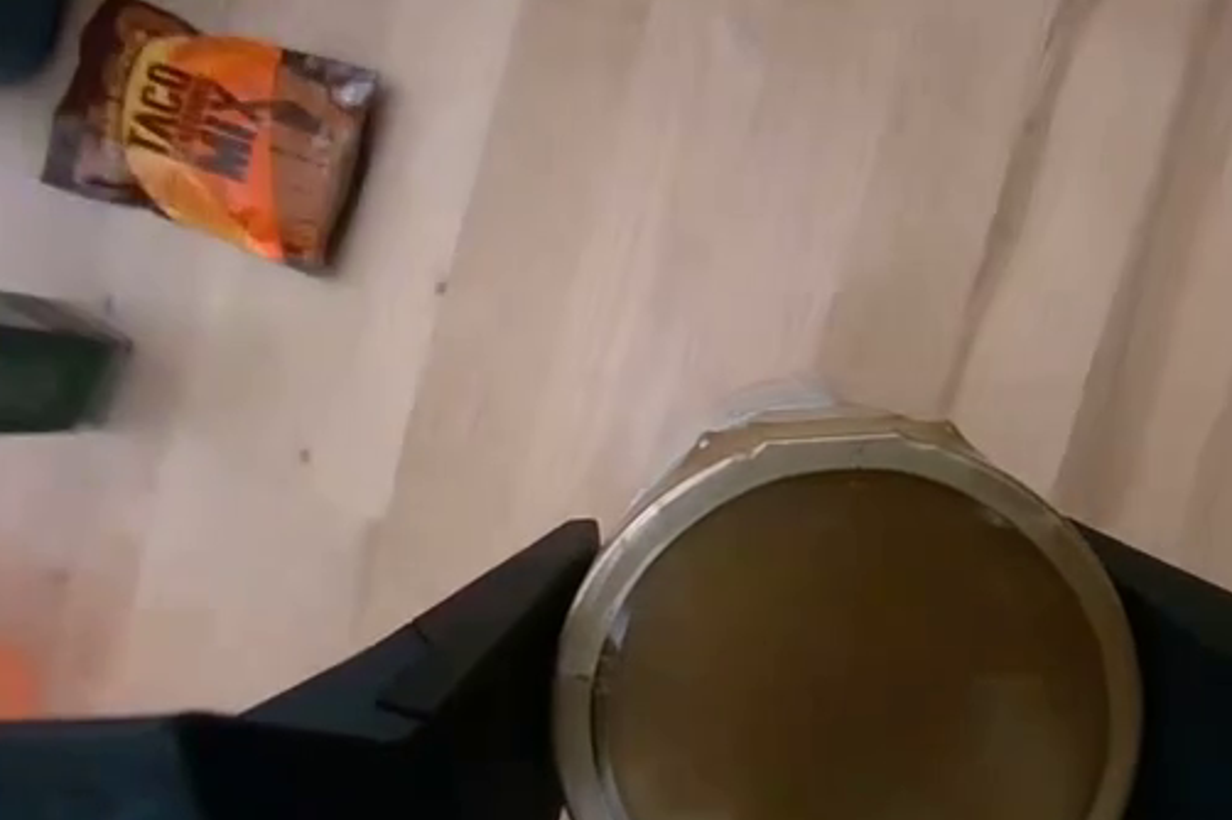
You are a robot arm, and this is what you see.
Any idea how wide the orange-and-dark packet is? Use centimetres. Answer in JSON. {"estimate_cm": 7.1}
